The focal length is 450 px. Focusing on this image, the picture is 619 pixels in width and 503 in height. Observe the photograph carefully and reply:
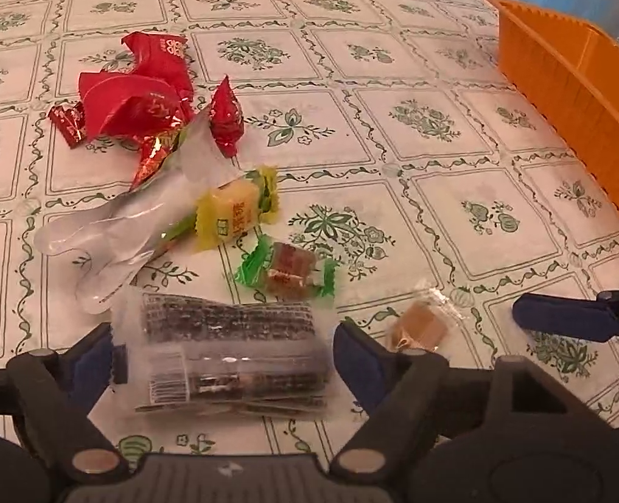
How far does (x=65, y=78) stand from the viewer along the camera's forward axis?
0.257 meters

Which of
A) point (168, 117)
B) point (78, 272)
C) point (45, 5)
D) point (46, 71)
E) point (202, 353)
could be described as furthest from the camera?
point (45, 5)

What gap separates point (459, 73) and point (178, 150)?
0.280m

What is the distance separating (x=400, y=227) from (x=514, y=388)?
0.512ft

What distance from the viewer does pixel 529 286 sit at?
0.235 meters

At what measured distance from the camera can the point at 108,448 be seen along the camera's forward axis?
0.201 ft

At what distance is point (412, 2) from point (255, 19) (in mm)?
208

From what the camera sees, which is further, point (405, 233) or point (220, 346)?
point (405, 233)

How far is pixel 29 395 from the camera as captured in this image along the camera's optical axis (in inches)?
2.82

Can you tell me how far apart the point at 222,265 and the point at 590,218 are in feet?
0.863

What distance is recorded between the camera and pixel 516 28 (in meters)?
0.338

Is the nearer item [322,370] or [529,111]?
[322,370]

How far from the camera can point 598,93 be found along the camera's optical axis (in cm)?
27.7

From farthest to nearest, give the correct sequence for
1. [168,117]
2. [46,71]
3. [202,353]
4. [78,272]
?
1. [46,71]
2. [168,117]
3. [78,272]
4. [202,353]

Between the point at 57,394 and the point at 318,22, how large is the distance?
369mm

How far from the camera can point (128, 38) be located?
0.264 m

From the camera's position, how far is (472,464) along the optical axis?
0.201 feet

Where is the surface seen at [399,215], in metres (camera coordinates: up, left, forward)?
(0.019, -0.049, 0.244)

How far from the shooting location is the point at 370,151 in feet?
0.892

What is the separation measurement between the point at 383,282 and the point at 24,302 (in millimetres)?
163

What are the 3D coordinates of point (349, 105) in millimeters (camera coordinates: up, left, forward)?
(98, -29, 297)

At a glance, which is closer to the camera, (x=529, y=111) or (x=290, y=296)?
(x=290, y=296)

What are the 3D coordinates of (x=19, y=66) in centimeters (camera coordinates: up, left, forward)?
(13.2, 20.2, 25.5)
